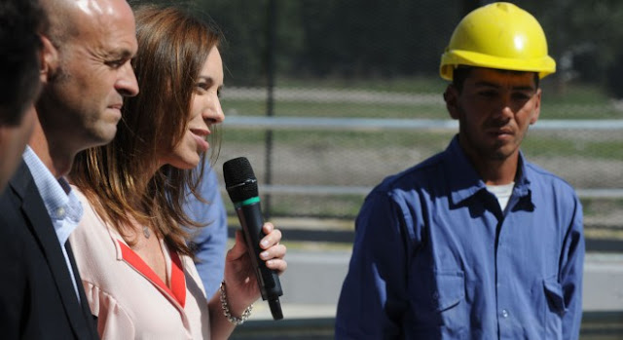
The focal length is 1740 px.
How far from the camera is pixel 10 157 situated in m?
2.24

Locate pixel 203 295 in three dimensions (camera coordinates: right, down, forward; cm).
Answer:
(-28, 33, 456)

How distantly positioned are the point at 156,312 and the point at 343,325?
136 cm

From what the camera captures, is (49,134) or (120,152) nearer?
(49,134)

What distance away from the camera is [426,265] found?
5.09 m

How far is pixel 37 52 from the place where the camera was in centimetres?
236

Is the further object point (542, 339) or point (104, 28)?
point (542, 339)

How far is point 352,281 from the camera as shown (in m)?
5.25

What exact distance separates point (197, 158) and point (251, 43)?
10.5m

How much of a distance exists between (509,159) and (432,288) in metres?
0.67

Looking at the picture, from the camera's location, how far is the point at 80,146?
343 centimetres

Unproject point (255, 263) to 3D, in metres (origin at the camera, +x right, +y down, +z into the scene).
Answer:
(-0.14, 0.23, 4.30)

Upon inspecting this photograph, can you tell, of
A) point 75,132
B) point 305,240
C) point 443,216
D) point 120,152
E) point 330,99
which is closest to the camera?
point 75,132

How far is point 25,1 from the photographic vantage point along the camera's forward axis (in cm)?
238

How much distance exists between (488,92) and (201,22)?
4.07 feet

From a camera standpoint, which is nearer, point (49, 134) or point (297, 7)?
point (49, 134)

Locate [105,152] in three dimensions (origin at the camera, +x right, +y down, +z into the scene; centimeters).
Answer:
(-51, -4, 433)

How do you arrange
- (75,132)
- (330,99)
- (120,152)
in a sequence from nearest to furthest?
1. (75,132)
2. (120,152)
3. (330,99)

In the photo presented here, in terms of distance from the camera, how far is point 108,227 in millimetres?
4105

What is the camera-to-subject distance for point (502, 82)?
5453 millimetres

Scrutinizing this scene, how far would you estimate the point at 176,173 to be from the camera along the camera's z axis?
4.87 m

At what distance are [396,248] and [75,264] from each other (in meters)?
1.77

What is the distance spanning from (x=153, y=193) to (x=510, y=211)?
3.95 feet
